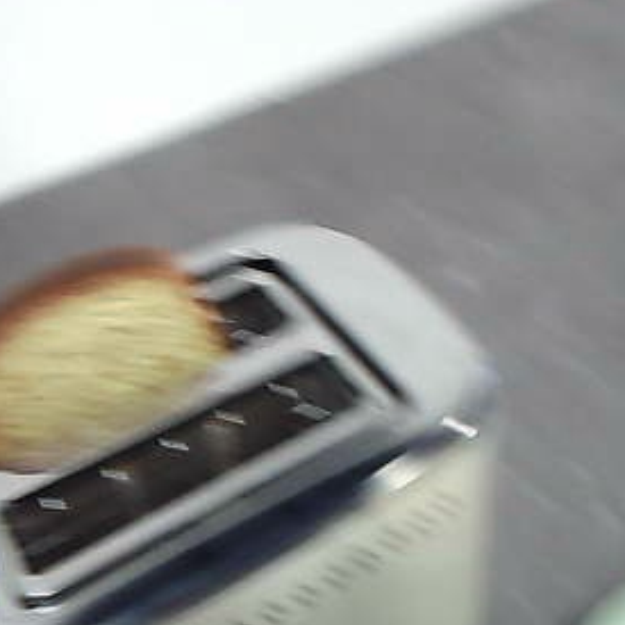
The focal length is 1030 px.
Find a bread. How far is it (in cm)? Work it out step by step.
Location: (85, 353)
Edges: (42, 280), (119, 435)
Span in pixels = √((119 - 42)² + (435 - 280)²) = 173 px
True span ≈ 6.7 cm
Depth = focal length × true span / span in pixels = 1030 × 6.7 / 173 = 39.9 cm
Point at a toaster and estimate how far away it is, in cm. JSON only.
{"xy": [242, 580], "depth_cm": 35.2}
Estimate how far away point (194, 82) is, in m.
0.844
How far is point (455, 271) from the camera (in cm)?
72.0
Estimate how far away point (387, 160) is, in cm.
81.4
